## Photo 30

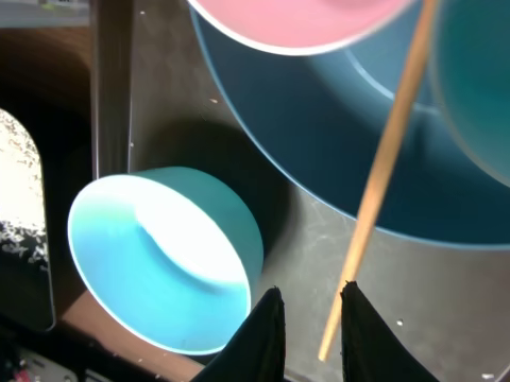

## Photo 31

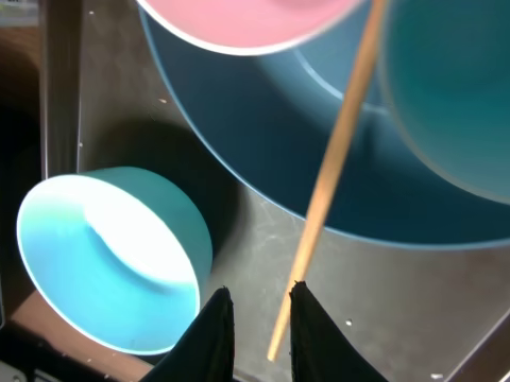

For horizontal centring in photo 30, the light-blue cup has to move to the right.
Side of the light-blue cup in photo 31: left.
